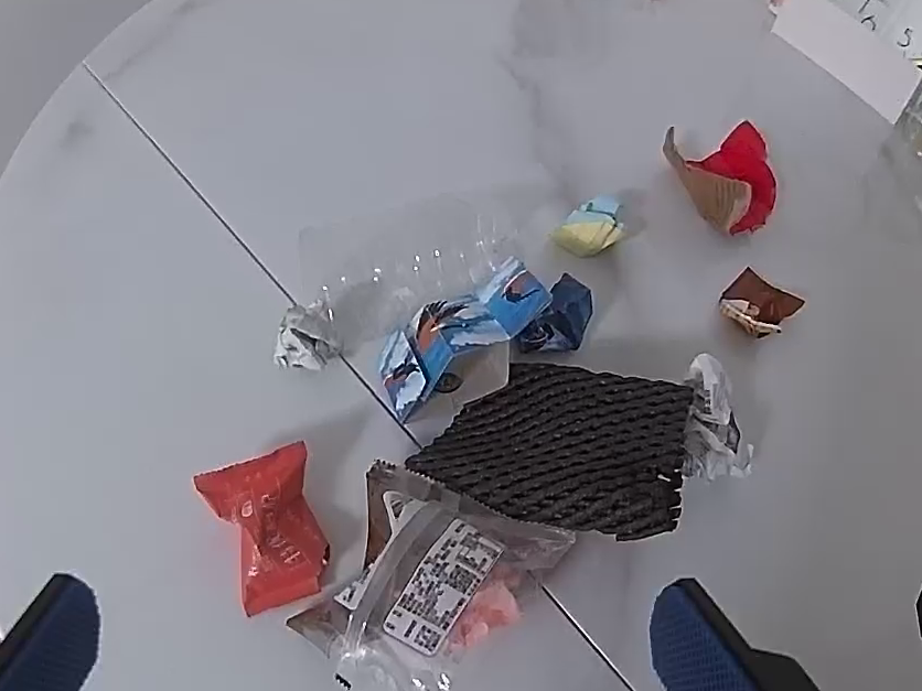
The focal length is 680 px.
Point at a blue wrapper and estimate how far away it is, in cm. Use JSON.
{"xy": [418, 356], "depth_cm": 35.0}
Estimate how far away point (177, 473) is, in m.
0.34
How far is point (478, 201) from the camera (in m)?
0.45
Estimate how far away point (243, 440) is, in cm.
35.6
